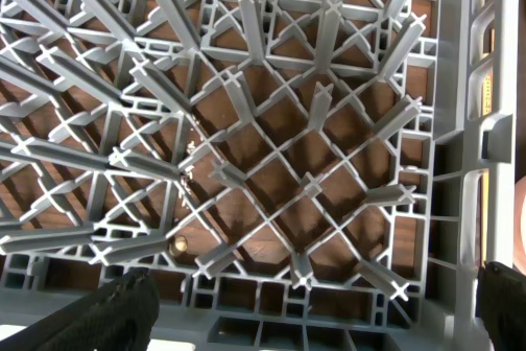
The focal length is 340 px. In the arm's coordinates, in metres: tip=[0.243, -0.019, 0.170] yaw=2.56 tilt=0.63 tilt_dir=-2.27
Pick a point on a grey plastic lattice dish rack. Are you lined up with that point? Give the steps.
Grey plastic lattice dish rack: pixel (67, 39)
Spot straight below the gripper: (293, 243)
Offset right in the picture ≈ -0.187 m
Offset up in the picture ≈ 0.163 m
Picture right, in the arm's axes = (cos(yaw), sin(yaw)) = (cos(2.56), sin(2.56)) = (-0.836, 0.549)
Picture up, in the arm's axes = (-sin(yaw), cos(yaw)) = (-0.549, -0.836)
Move = offset right × picture right + offset up × picture up = -0.187 × (-0.836, 0.549) + 0.163 × (-0.549, -0.836) = (0.067, -0.239) m
New position = tip + move = (0.243, -0.019) + (0.067, -0.239) = (0.310, -0.258) m
Length of the move = √(0.067² + (-0.239)²) = 0.248 m
Lined up (within 0.02 m)? 0.248 ≥ 0.02, so no
